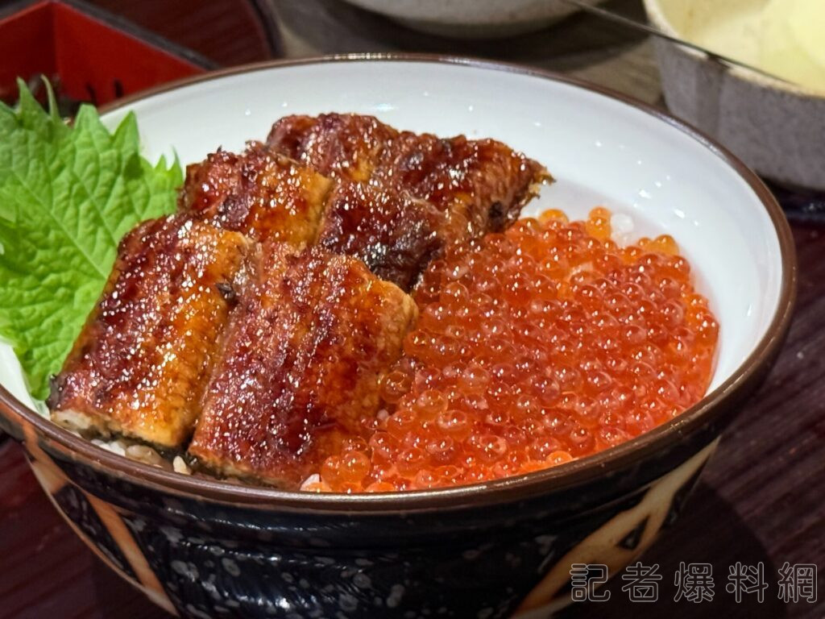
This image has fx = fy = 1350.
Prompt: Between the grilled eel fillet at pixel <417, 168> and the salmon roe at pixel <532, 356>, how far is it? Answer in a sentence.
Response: They're about 6 cm apart.

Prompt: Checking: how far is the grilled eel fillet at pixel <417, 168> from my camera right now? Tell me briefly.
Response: Approximately 31 cm.

